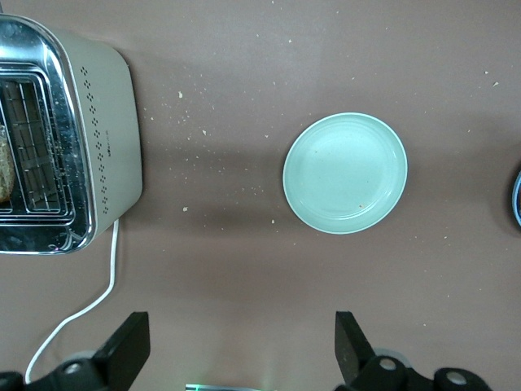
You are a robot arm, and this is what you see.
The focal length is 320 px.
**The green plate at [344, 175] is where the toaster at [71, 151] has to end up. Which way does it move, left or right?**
Right.

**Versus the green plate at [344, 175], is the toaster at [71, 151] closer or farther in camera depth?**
Closer.

